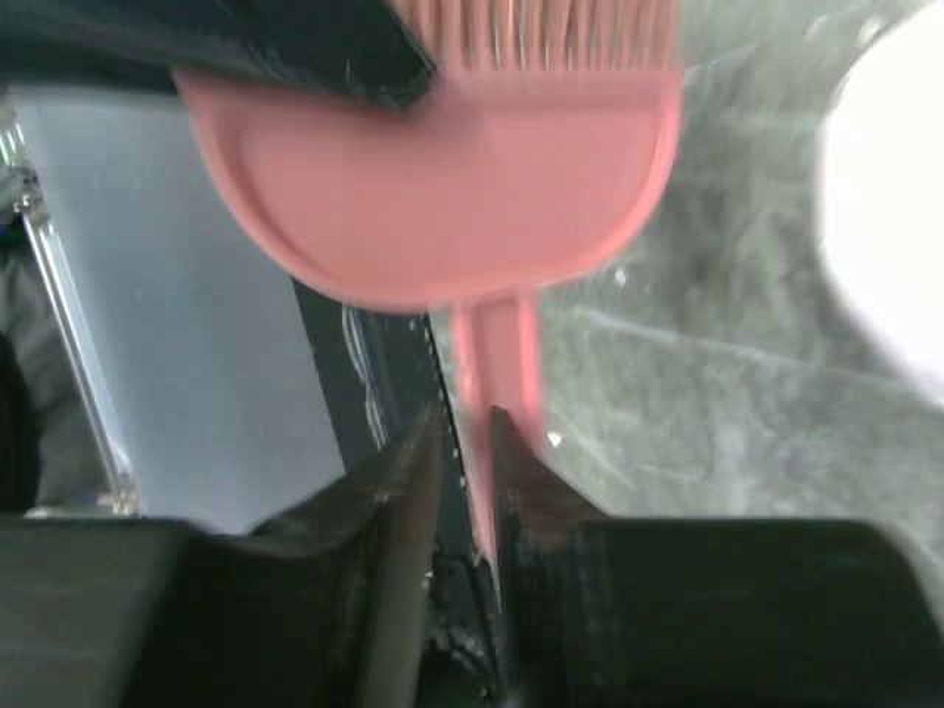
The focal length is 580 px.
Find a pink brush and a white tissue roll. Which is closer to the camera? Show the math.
Pink brush: pixel (490, 195), depth ≈ 11.6 cm
White tissue roll: pixel (879, 191), depth ≈ 14.8 cm
Compare the depths: 11.6 < 14.8
Closer: pink brush
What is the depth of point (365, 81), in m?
0.11
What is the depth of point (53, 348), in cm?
73.4
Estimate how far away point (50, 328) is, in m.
0.73
